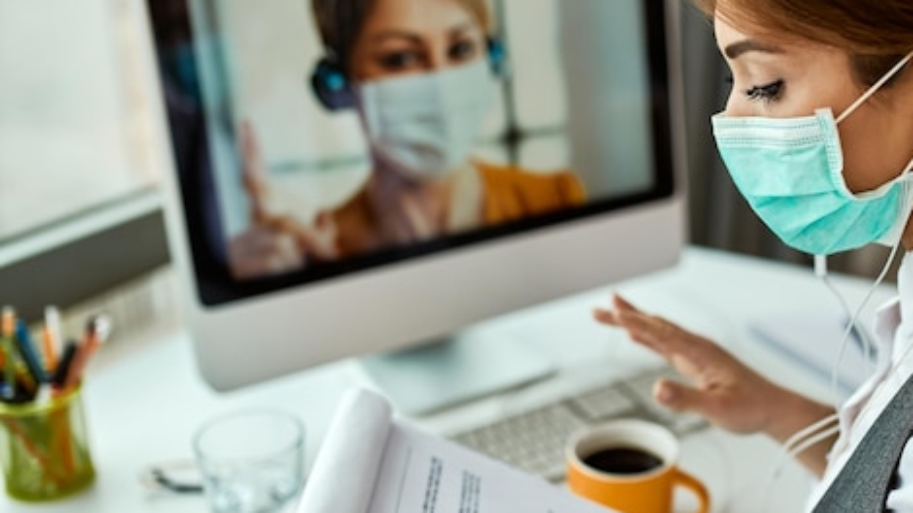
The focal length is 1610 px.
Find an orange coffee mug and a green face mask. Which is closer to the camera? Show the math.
Orange coffee mug: pixel (634, 471), depth ≈ 114.7 cm
Green face mask: pixel (814, 179), depth ≈ 97.9 cm
Depths: 97.9 < 114.7
Closer: green face mask
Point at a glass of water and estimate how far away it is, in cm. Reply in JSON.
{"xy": [251, 488], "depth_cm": 113.1}
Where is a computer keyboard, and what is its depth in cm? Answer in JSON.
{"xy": [568, 416], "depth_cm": 126.8}
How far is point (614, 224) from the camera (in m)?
1.393
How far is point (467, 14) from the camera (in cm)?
127.3
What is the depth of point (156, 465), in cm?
123.6
